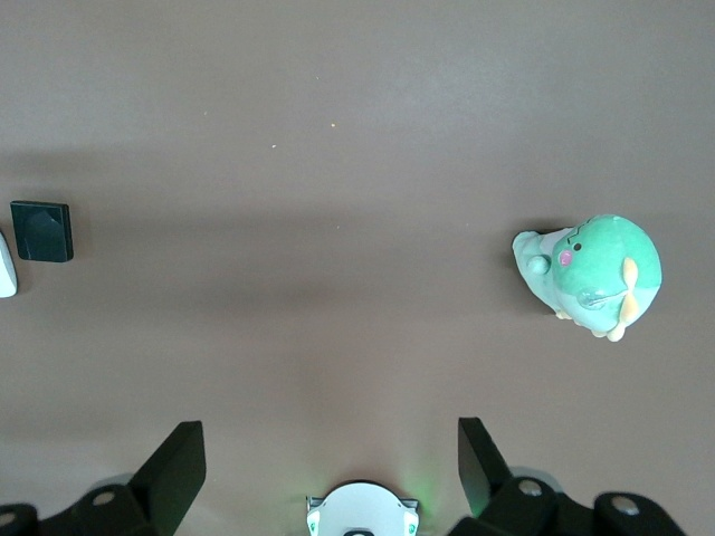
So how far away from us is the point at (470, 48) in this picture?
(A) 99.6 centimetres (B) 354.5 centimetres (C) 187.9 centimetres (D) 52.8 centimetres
(D)
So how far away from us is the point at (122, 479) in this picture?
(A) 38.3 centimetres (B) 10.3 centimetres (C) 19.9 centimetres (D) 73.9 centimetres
(D)
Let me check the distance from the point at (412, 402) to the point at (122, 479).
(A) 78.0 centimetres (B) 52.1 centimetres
(B)
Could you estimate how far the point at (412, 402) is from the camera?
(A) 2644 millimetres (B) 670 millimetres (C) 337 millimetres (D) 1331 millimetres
(B)
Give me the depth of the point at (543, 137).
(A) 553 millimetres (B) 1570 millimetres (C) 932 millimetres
(A)
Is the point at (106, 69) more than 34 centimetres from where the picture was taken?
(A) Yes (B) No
(A)
